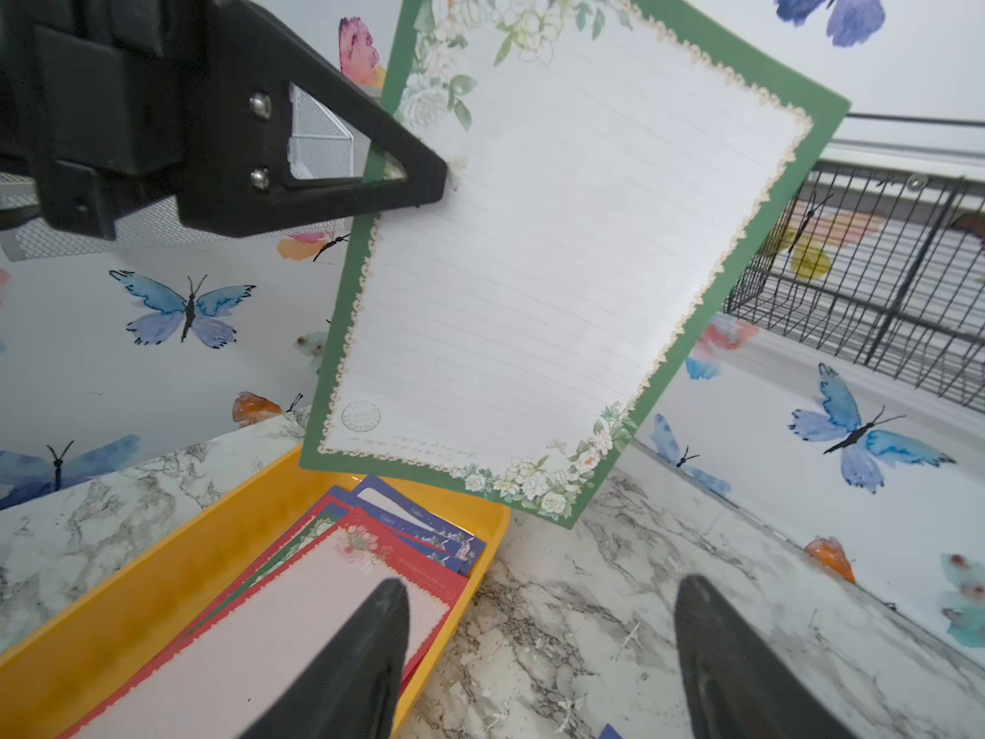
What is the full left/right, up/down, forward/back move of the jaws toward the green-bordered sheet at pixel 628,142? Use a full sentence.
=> The displacement from the fingertips to the green-bordered sheet at pixel 628,142 in the end-effector frame is 1.5in to the right, 3.5in up and 5.0in forward.
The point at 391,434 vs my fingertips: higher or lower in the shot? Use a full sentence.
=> The point at 391,434 is higher in the shot.
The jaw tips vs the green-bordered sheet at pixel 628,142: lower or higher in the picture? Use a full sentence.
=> The jaw tips are lower in the picture.
